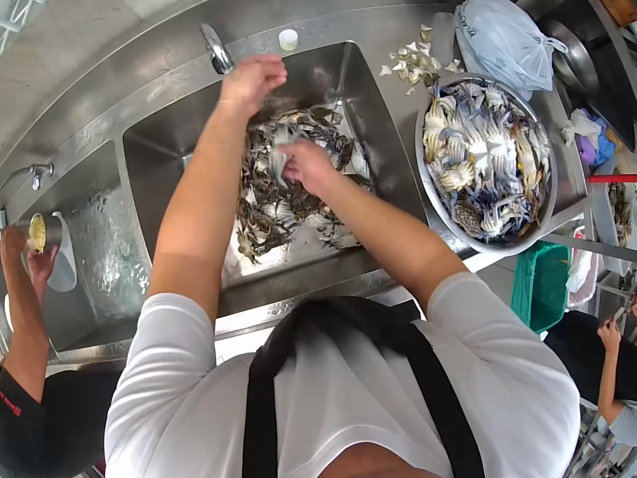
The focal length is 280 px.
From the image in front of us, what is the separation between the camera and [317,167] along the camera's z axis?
457 mm

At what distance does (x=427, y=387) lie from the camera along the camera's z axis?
18.5 centimetres

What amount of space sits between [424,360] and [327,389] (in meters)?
0.09

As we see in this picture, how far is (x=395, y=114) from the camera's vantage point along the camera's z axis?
1.760 feet

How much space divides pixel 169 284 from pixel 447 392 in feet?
0.95

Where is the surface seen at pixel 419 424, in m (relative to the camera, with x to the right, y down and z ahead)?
(0.073, 0.130, 0.155)

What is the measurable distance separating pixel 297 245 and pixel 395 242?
56.3cm

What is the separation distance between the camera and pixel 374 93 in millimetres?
554

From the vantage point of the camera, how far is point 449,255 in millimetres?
343

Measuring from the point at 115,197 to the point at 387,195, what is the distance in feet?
2.88

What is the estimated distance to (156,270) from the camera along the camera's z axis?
0.933ft

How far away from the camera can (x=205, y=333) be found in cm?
24.4

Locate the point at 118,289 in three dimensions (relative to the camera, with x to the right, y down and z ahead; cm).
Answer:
(-67.8, 17.3, 75.8)

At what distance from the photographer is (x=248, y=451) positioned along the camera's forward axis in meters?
0.15

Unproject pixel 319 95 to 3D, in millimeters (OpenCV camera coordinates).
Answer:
(6, -475, 833)

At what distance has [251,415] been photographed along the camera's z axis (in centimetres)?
17.9
